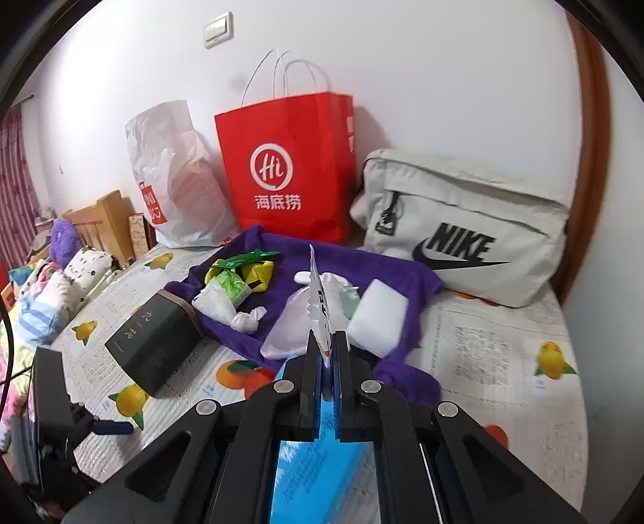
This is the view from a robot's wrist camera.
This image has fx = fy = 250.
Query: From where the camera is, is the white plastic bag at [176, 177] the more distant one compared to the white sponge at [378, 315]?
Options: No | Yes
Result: Yes
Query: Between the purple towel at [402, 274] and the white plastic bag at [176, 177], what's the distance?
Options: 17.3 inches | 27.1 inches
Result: 17.3 inches
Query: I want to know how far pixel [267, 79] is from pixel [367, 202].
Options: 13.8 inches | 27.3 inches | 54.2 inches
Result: 13.8 inches
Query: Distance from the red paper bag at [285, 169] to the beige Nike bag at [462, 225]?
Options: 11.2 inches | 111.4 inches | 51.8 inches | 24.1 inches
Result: 11.2 inches
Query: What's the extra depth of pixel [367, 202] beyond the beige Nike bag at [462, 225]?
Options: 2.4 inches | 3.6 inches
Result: 3.6 inches
